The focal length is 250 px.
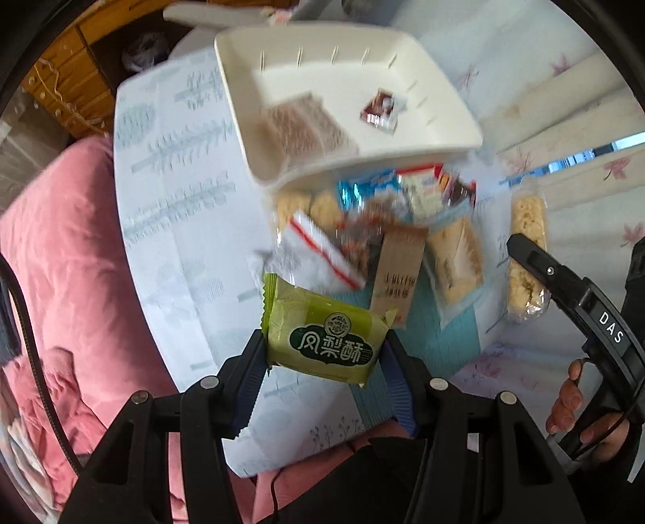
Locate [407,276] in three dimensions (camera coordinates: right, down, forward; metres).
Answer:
(0.102, 0.003, 0.283)

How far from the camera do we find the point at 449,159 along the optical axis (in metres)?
0.311

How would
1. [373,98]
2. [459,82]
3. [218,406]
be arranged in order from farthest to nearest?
[459,82], [373,98], [218,406]

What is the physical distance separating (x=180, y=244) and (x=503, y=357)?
27.11 inches

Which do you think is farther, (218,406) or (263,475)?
(263,475)

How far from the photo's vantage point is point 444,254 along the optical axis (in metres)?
0.295

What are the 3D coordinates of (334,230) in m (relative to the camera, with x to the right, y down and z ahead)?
(0.014, -0.046, 0.267)

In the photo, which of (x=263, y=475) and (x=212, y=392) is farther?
(x=263, y=475)

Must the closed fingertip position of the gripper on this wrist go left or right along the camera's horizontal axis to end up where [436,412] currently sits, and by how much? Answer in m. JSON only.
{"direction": "right", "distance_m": 0.036}

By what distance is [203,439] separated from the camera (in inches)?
1.90

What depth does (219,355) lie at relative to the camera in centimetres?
26.0

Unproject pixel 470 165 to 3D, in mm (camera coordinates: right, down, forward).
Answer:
(270, -197, 360)

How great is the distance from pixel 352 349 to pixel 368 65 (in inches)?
18.37

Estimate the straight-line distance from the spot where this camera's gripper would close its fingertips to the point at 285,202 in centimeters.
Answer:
16.9

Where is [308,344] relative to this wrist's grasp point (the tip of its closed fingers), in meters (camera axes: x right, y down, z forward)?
(-0.005, -0.005, -0.028)

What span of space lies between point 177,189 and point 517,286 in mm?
354

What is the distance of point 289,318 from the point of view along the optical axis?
0.101 m

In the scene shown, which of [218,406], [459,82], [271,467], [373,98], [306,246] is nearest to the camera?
[218,406]

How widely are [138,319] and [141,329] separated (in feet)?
0.074

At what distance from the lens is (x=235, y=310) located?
0.875ft

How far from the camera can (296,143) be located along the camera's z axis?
24.2 cm

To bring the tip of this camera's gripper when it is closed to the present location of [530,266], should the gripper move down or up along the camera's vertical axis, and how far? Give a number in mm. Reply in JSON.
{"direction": "up", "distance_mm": 39}

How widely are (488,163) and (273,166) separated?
41.4cm

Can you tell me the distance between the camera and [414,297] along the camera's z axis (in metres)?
0.317

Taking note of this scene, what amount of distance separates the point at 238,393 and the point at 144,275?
255 mm

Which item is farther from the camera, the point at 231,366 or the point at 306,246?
the point at 306,246

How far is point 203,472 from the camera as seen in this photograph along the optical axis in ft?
0.127
